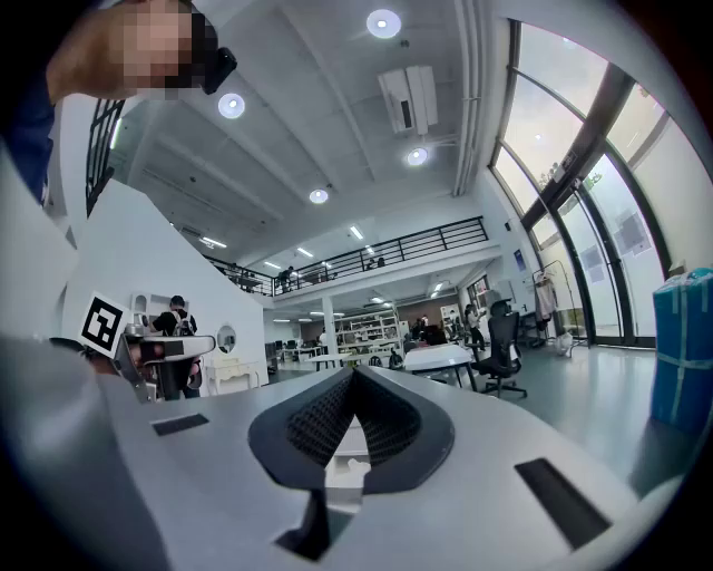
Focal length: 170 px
Q1. Which is further into the scene, the surface at (274, 262) or the surface at (387, 213)?
(a) the surface at (274, 262)
(b) the surface at (387, 213)
A1. a

Q2. Which is further into the scene, the surface at (482, 307) or the surface at (217, 219)?
(a) the surface at (482, 307)
(b) the surface at (217, 219)
A2. b

Q3. Which is further into the scene, the surface at (274, 175) or the surface at (291, 193)?
(a) the surface at (274, 175)
(b) the surface at (291, 193)
A3. b

Q4. What's the z-distance of the surface at (419, 274) from the camera?
(a) 2.23 meters
(b) 1.11 meters
(c) 4.46 meters
(d) 0.56 meters
A4. c

